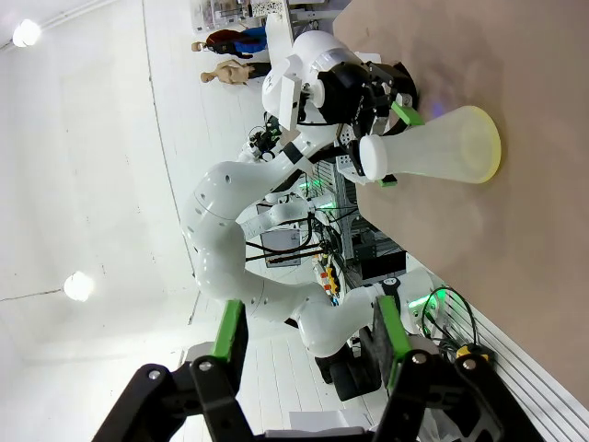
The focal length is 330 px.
estimated depth of the point at (571, 306):
27 centimeters
the point at (64, 337) z-depth:
371 centimeters
direct distance the point at (129, 344)–the point at (79, 354):
74 centimeters
